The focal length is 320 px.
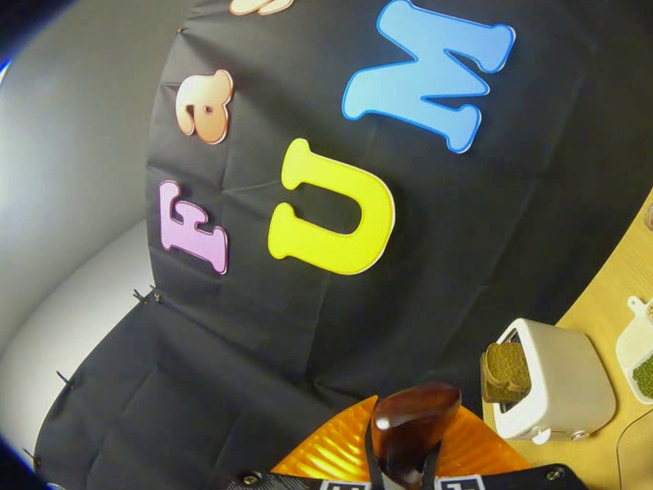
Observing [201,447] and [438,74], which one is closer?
[438,74]

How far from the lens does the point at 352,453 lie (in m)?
0.081

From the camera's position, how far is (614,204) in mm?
458

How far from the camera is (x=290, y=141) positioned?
2.447ft

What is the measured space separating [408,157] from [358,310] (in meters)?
0.466

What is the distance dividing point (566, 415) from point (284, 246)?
771 millimetres

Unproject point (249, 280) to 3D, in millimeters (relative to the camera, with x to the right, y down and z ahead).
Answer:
(-239, 117, 925)

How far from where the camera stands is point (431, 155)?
62.5cm

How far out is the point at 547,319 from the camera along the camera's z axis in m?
0.631

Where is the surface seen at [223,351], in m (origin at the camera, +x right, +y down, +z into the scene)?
(-0.373, 0.398, 0.971)

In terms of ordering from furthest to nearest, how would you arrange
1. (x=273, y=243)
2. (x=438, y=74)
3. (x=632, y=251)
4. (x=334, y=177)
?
(x=273, y=243) → (x=334, y=177) → (x=438, y=74) → (x=632, y=251)

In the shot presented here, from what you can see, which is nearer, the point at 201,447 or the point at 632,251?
the point at 632,251

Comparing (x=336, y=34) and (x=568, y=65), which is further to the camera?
(x=336, y=34)

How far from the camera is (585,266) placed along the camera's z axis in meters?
0.546

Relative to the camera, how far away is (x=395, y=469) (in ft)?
0.257

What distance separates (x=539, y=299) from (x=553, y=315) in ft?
0.243

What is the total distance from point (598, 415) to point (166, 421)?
133.7cm

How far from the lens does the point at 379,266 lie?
770 mm

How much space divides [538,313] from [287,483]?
0.804m

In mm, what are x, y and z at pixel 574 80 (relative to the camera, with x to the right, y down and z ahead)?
(473, -411, 397)

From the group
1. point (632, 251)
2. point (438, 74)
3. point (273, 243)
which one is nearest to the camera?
point (632, 251)

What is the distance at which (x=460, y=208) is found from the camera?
0.646 metres

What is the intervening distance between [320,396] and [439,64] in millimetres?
1082
